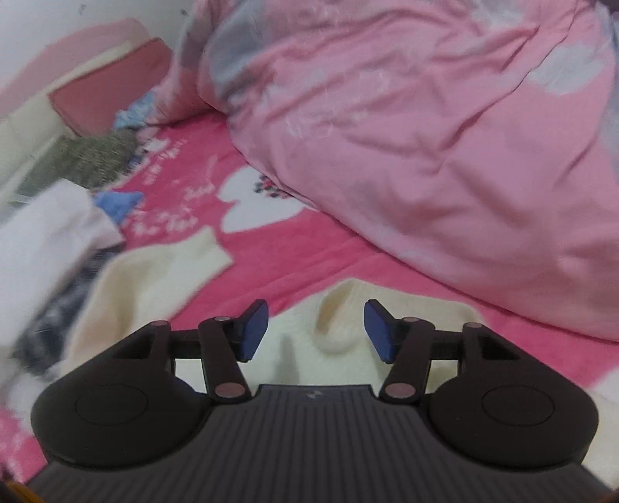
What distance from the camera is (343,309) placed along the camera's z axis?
0.635ft

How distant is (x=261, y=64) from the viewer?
1.297 feet

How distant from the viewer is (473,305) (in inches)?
7.40

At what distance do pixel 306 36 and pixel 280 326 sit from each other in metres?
0.404

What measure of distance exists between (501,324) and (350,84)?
289 millimetres

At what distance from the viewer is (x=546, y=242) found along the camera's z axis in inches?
5.53

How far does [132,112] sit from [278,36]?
66.8cm

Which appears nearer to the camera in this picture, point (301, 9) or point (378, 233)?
point (378, 233)

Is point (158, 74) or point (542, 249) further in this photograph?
point (158, 74)

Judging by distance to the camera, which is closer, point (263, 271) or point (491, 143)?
point (491, 143)

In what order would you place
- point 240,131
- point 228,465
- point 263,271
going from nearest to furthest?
point 228,465, point 263,271, point 240,131

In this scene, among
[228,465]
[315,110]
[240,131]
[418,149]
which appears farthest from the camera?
[240,131]

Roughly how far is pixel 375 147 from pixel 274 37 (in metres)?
0.302

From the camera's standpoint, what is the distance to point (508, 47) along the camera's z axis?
215 millimetres

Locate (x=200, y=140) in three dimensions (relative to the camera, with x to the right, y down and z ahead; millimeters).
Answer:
(-254, -222, 586)

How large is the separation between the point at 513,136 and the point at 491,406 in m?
0.203

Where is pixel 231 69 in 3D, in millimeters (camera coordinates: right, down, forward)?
(-151, -310, 448)

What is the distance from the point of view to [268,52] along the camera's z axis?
0.387 m

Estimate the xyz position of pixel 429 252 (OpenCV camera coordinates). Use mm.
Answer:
(90, 10, 214)

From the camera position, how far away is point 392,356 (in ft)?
0.306

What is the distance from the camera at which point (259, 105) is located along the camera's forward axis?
393 millimetres

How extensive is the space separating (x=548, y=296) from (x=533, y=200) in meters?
0.067

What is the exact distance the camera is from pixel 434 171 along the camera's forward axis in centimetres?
20.7
